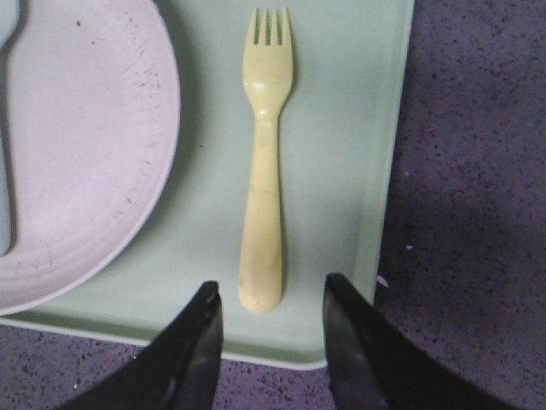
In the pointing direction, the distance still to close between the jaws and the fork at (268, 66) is 130mm.
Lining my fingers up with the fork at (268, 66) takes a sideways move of 5mm left.
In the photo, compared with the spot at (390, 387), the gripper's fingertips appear higher.
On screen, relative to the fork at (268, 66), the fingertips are lower.
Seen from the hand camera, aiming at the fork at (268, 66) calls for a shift up.
